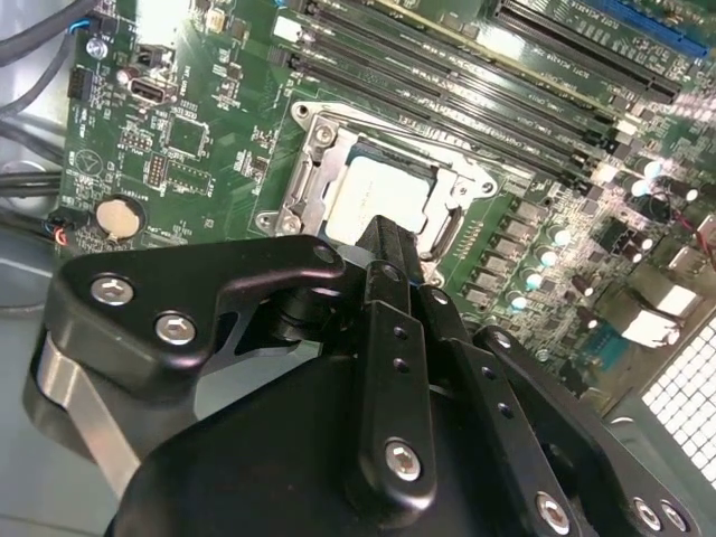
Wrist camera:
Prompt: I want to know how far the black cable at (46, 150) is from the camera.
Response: Estimated at 8.5 in.

